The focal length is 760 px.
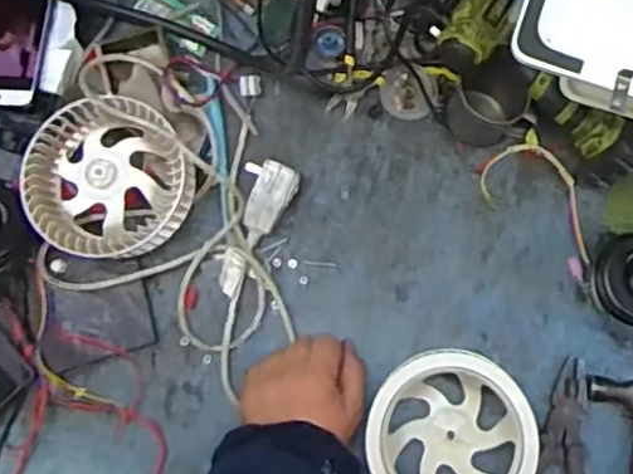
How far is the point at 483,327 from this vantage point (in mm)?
726

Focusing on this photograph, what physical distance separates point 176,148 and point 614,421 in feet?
1.550

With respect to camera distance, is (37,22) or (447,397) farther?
(37,22)

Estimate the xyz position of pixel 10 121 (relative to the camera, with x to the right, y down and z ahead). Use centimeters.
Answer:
(-31.3, -12.1, 79.5)

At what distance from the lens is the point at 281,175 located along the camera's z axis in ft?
2.399

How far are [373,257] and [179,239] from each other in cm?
19.2

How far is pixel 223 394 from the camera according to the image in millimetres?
742

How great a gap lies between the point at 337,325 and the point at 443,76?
0.277 meters

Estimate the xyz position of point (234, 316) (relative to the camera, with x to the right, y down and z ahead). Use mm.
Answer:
(-76, 74, 745)

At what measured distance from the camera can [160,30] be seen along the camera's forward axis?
77.8 centimetres

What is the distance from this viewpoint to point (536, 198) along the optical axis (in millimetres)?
748

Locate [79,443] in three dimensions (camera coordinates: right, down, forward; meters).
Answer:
(-0.214, 0.186, 0.738)

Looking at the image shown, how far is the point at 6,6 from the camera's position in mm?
800

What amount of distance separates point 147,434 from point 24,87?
1.194 feet

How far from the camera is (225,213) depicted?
0.766m

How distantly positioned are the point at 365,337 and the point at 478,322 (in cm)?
10.9

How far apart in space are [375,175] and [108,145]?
262mm

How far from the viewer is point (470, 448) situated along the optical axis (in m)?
0.694

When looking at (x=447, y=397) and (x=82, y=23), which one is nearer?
(x=447, y=397)

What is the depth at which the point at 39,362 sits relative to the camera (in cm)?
72.9
